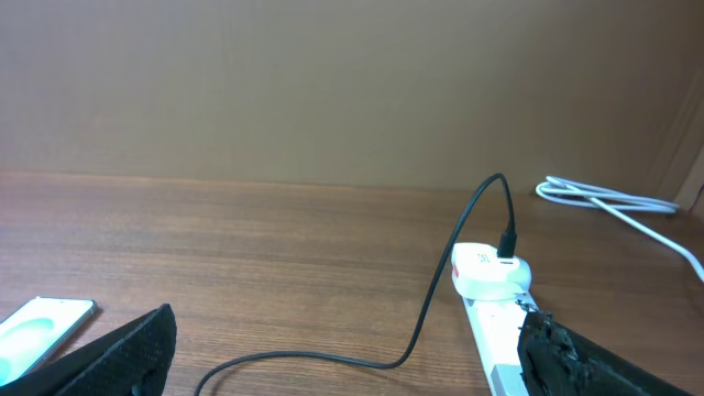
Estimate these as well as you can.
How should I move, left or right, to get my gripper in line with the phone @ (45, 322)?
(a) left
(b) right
a
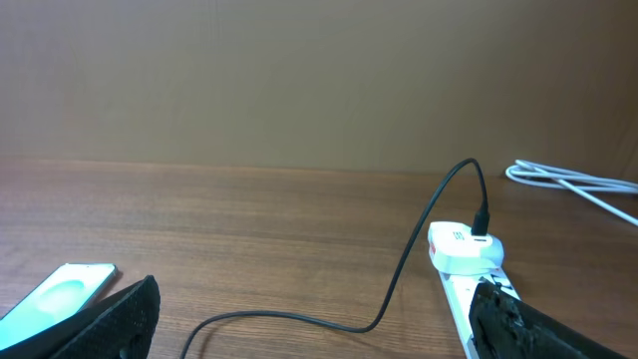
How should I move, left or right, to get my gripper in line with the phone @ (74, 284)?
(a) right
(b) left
b
